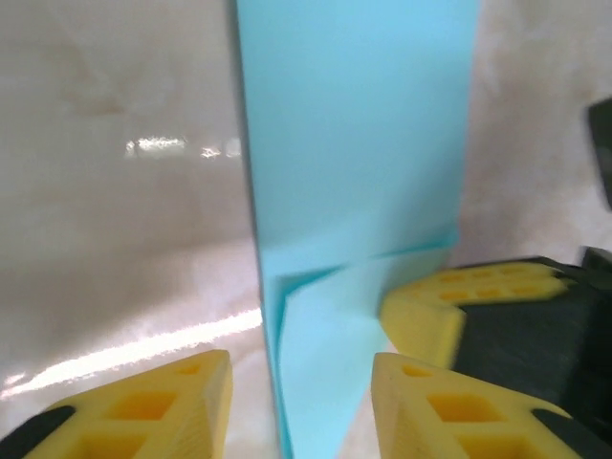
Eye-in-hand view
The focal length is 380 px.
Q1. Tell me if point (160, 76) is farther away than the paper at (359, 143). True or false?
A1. false

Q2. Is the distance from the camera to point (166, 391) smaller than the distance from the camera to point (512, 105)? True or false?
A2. true

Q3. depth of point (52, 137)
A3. I'd say 8.6 cm.

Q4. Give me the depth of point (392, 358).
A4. 8.5 cm or so.

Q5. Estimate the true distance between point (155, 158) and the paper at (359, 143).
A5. My estimate is 6.8 cm.

